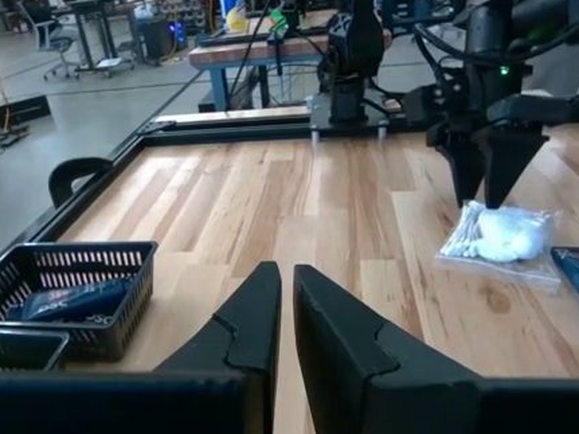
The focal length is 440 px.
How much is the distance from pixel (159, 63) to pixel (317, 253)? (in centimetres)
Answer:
528.7 cm
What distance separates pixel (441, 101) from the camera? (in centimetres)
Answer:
45.5 cm
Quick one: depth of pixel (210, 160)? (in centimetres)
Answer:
69.8 cm
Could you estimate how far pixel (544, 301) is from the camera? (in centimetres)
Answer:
37.9 cm
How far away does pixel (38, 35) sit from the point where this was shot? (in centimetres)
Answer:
484.6 cm
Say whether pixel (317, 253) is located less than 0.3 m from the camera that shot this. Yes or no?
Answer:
no
